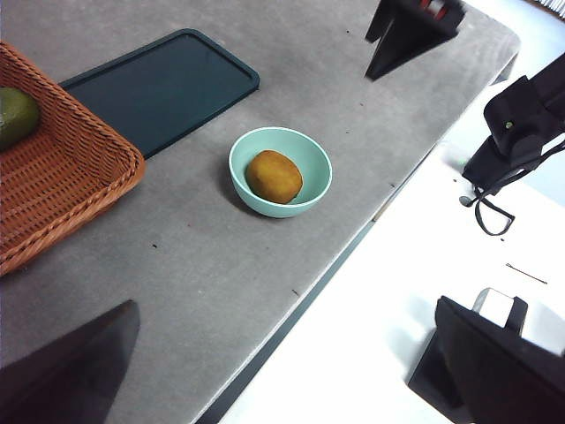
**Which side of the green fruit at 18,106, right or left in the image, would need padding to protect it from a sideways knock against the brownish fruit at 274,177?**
right

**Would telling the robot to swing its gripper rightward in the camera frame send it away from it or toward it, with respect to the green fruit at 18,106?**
away from it

